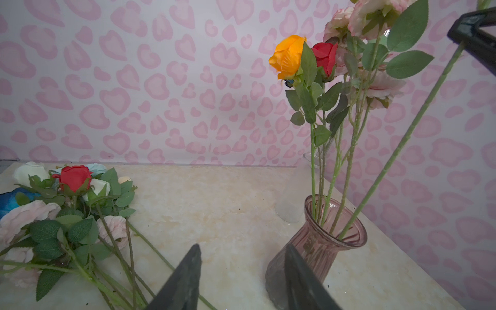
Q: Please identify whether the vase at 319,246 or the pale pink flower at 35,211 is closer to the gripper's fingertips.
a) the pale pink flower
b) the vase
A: b
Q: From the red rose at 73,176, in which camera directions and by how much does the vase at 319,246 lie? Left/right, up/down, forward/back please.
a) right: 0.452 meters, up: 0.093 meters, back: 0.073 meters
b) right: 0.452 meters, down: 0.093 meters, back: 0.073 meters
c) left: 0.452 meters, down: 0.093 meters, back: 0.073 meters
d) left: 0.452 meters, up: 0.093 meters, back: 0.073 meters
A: b
